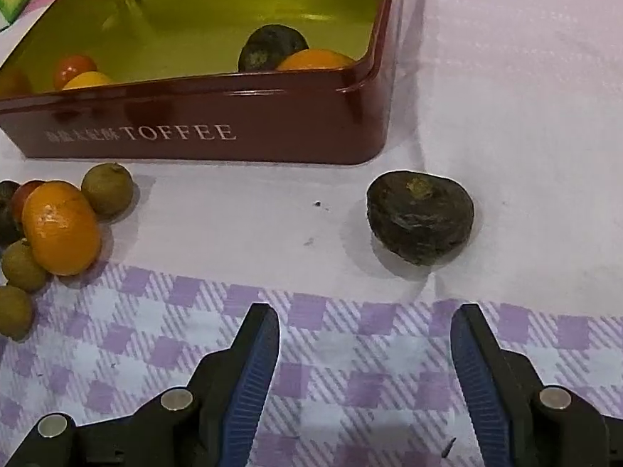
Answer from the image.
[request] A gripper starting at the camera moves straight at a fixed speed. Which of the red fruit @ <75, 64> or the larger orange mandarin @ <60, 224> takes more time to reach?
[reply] the red fruit
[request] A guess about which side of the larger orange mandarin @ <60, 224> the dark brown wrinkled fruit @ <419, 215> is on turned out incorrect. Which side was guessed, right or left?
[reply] left
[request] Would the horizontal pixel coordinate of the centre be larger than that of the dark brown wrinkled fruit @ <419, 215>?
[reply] no
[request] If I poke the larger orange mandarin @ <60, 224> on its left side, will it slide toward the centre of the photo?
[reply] yes
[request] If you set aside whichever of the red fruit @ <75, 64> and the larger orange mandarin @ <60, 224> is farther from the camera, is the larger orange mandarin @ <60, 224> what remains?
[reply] yes
